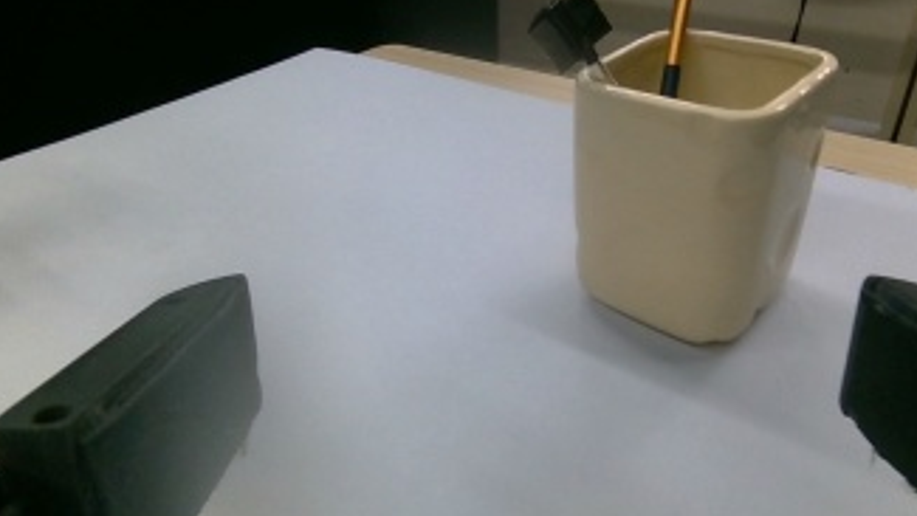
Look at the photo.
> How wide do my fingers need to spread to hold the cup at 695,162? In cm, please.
A grasp on the cup at 695,162 requires a jaw opening of about 9.6 cm.
